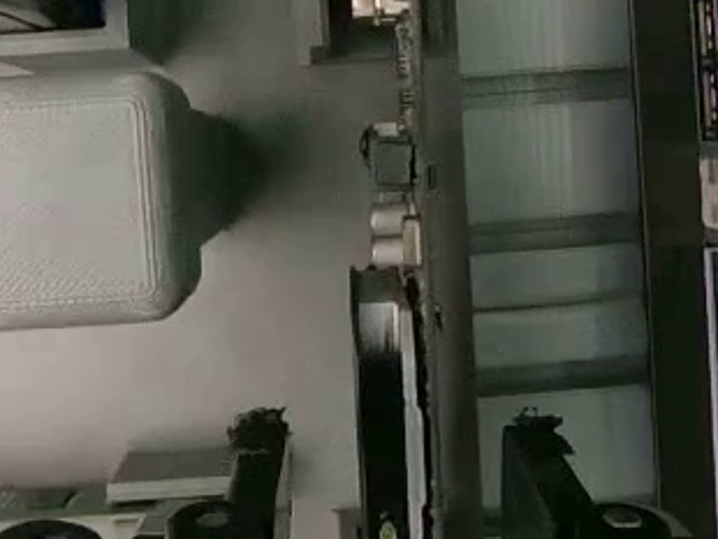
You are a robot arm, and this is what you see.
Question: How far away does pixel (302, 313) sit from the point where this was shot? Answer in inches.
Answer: It's roughly 9.6 inches from the lens.

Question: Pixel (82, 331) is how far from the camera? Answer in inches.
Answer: Its depth is about 9.5 inches.

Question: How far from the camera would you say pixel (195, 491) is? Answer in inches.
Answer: Somewhere near 8.8 inches.

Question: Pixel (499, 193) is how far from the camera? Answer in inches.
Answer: Close to 9.6 inches.

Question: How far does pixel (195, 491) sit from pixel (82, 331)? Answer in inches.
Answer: About 2.1 inches apart.

